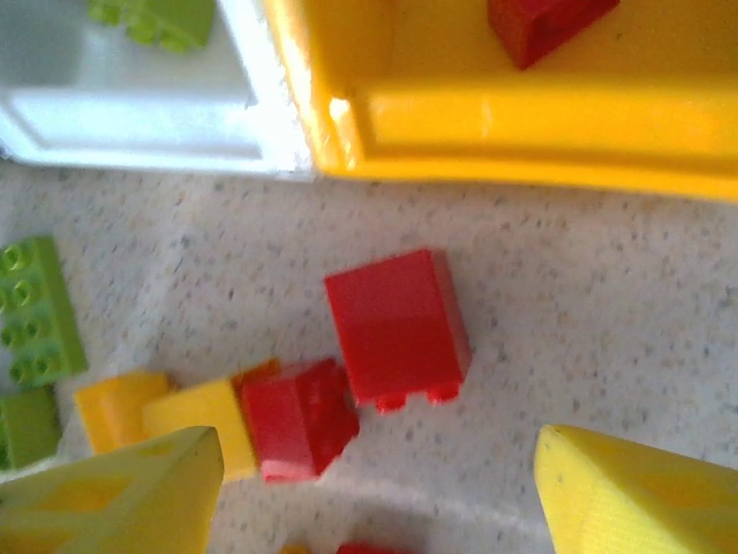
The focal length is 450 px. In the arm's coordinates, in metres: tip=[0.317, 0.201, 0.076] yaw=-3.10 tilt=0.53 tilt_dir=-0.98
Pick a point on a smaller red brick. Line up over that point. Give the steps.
Smaller red brick: pixel (298, 416)
Where the gripper would land: (411, 405)
Error right in the picture ≈ -0.035 m
Error up in the picture ≈ -0.006 m
Picture right, in the arm's axes = (cos(yaw), sin(yaw)) = (cos(-3.10), sin(-3.10)) = (-0.999, -0.042)
Picture up, in the arm's axes = (-sin(yaw), cos(yaw)) = (0.042, -0.999)
Move = error right × picture right + error up × picture up = -0.035 × (-0.999, -0.042) + (-0.006) × (0.042, -0.999) = (0.035, 0.007) m
Target = tip + move = (0.317, 0.201) + (0.035, 0.007) = (0.352, 0.208) m
Length of the move = √(0.035² + 0.007²) = 0.036 m
Already lined up (within 0.02 m)? 0.036 ≥ 0.02, so no
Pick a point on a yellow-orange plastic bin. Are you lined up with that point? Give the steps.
Yellow-orange plastic bin: pixel (518, 121)
Where the gripper would land: (411, 405)
Error right in the picture ≈ 0.029 m
Error up in the picture ≈ 0.071 m
Picture right, in the arm's axes = (cos(yaw), sin(yaw)) = (cos(-3.10), sin(-3.10)) = (-0.999, -0.042)
Picture up, in the arm's axes = (-sin(yaw), cos(yaw)) = (0.042, -0.999)
Move = error right × picture right + error up × picture up = 0.029 × (-0.999, -0.042) + 0.071 × (0.042, -0.999) = (-0.026, -0.072) m
Target = tip + move = (0.317, 0.201) + (-0.026, -0.072) = (0.291, 0.129) m
Length of the move = √((-0.026)² + (-0.072)²) = 0.077 m
Lined up (within 0.02 m)? 0.077 ≥ 0.02, so no
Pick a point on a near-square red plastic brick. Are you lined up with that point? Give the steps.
Near-square red plastic brick: pixel (398, 322)
Where the gripper would land: (411, 405)
Error right in the picture ≈ -0.003 m
Error up in the picture ≈ 0.023 m
Picture right, in the arm's axes = (cos(yaw), sin(yaw)) = (cos(-3.10), sin(-3.10)) = (-0.999, -0.042)
Picture up, in the arm's axes = (-sin(yaw), cos(yaw)) = (0.042, -0.999)
Move = error right × picture right + error up × picture up = -0.003 × (-0.999, -0.042) + 0.023 × (0.042, -0.999) = (0.004, -0.023) m
Target = tip + move = (0.317, 0.201) + (0.004, -0.023) = (0.321, 0.178) m
Length of the move = √(0.004² + (-0.023)²) = 0.023 m
Lined up (within 0.02 m)? 0.023 ≥ 0.02, so no
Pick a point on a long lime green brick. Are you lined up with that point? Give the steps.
Long lime green brick: pixel (40, 306)
Where the gripper would land: (411, 405)
Error right in the picture ≈ -0.169 m
Error up in the picture ≈ 0.025 m
Picture right, in the arm's axes = (cos(yaw), sin(yaw)) = (cos(-3.10), sin(-3.10)) = (-0.999, -0.042)
Picture up, in the arm's axes = (-sin(yaw), cos(yaw)) = (0.042, -0.999)
Move = error right × picture right + error up × picture up = -0.169 × (-0.999, -0.042) + 0.025 × (0.042, -0.999) = (0.170, -0.018) m
Target = tip + move = (0.317, 0.201) + (0.170, -0.018) = (0.487, 0.183) m
Length of the move = √(0.170² + (-0.018)²) = 0.171 m
Lined up (within 0.02 m)? 0.171 ≥ 0.02, so no
